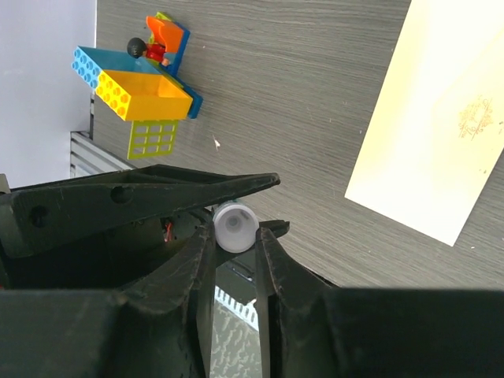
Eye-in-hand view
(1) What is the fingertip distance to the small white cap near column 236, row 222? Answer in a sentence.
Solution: The small white cap near column 236, row 222 is 6 mm away.
